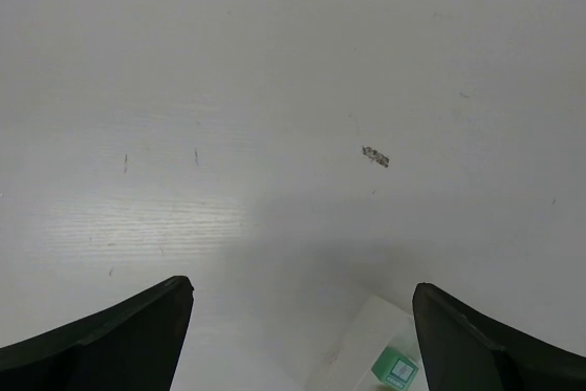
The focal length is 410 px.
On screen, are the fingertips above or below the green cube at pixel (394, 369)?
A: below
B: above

B

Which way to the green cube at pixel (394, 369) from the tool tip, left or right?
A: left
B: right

B

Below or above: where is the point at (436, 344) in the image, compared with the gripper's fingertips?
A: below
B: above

A

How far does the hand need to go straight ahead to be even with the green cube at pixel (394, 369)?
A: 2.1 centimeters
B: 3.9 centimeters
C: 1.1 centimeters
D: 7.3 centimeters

D

